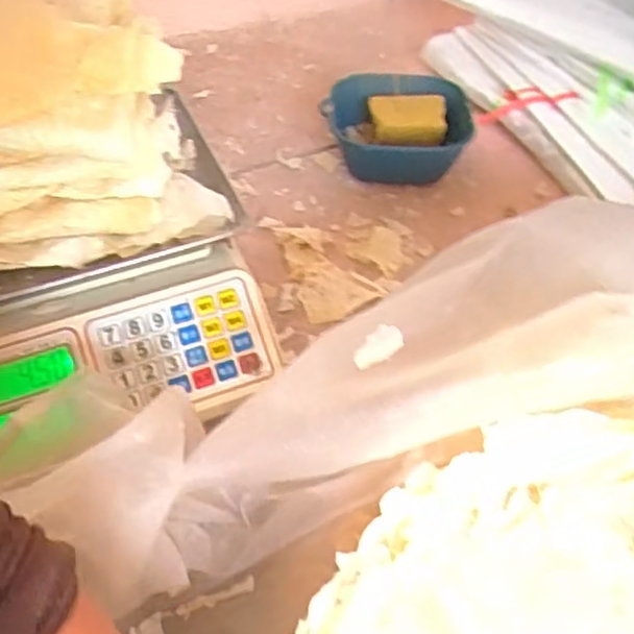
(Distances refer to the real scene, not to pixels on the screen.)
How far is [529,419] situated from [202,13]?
0.753 metres

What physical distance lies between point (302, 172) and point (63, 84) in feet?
1.105

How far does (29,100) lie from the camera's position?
1.377 feet

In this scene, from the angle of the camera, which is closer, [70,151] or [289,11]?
[70,151]

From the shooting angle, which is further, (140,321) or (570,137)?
(570,137)

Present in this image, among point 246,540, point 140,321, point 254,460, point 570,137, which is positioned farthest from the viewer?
point 570,137

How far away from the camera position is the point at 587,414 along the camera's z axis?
400 millimetres

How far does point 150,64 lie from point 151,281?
0.163 m

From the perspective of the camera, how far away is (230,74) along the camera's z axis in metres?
0.856

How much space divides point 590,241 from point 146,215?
1.029 feet

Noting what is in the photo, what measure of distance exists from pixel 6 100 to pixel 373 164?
1.177ft

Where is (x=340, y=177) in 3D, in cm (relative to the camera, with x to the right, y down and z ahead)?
(2.5, -14.9, 71.5)

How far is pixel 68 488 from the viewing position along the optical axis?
34.9 centimetres

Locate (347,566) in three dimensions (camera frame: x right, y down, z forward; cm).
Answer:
(1.8, 14.6, 38.8)

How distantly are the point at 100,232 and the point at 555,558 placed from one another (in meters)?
0.379

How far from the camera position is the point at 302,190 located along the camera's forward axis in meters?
0.700

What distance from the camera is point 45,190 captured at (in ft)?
1.533

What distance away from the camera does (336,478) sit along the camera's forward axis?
1.381ft

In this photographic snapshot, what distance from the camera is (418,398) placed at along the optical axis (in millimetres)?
364

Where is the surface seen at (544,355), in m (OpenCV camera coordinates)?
(0.124, 0.021, 0.362)

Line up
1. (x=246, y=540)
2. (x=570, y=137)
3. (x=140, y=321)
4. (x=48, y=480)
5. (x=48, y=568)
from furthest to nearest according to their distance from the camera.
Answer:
1. (x=570, y=137)
2. (x=140, y=321)
3. (x=246, y=540)
4. (x=48, y=480)
5. (x=48, y=568)

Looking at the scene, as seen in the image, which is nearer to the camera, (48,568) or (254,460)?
(48,568)

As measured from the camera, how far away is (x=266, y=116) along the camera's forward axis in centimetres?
79.0
